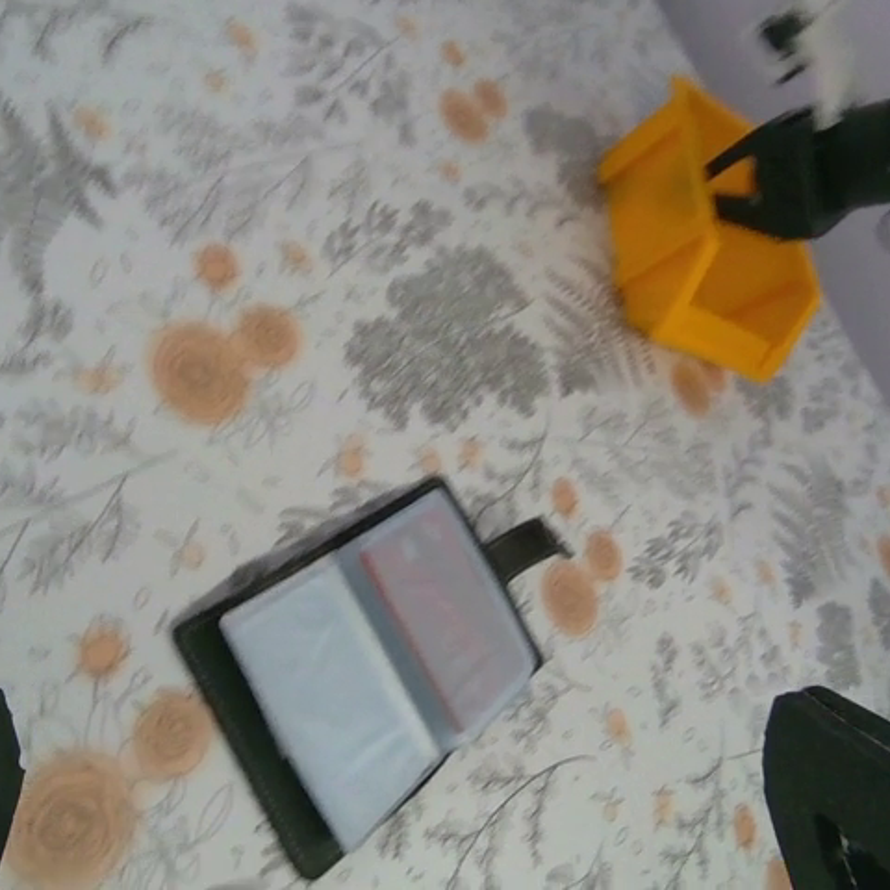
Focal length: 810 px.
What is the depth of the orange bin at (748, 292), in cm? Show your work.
Actual span ≈ 19.2 cm
Edge pixels: (643, 124), (762, 381)
Apparent span = √((762 - 643)² + (381 - 124)²) = 283 px
Depth = focal length · actual span / apparent span = 810 · 19.2 / 283 = 55.0 cm
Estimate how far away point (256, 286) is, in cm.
36.9
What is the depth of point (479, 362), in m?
0.439
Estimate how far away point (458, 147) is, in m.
0.496
